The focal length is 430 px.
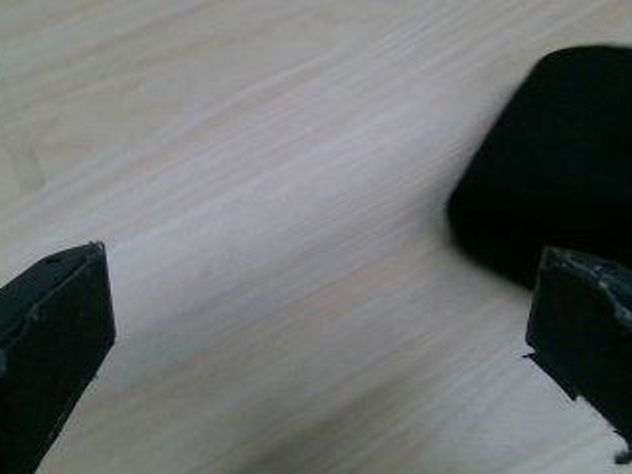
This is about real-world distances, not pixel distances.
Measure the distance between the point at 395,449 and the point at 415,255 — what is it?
67 millimetres

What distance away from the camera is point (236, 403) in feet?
0.47

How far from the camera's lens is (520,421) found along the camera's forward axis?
5.67 inches

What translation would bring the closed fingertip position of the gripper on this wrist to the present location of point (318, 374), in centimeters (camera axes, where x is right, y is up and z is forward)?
(0.1, -4.0, 3.4)

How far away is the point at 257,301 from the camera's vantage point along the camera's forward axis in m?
0.16

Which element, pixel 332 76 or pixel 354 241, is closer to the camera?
pixel 354 241

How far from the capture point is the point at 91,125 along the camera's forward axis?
18.4cm

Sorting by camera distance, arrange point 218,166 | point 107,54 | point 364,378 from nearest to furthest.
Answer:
1. point 364,378
2. point 218,166
3. point 107,54

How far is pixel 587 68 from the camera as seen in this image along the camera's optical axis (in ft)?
0.53

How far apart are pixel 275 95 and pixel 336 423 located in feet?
0.45

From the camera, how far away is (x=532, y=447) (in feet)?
0.46

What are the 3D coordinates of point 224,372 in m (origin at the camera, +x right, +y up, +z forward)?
(-0.032, -0.047, 0.147)

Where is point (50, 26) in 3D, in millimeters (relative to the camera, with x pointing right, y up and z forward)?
(-136, 108, 207)

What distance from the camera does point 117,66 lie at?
0.20m

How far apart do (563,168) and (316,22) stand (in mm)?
133

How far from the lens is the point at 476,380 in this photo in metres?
0.15

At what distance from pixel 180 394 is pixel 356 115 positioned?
13.3 cm

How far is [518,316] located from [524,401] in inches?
1.11

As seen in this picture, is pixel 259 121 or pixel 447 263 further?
pixel 259 121

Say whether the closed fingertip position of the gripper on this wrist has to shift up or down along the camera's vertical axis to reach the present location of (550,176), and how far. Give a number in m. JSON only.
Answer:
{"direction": "up", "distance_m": 0.027}

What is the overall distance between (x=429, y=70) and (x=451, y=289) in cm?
10.4

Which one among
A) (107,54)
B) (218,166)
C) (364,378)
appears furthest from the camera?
(107,54)

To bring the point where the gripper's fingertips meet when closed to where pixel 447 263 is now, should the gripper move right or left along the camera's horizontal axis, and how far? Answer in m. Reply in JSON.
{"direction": "right", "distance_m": 0.048}

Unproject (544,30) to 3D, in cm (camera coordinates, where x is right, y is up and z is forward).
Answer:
(10.8, 9.8, 21.2)

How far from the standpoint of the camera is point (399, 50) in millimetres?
205

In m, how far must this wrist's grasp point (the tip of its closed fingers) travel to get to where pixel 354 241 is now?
0.06

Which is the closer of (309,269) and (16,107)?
(309,269)
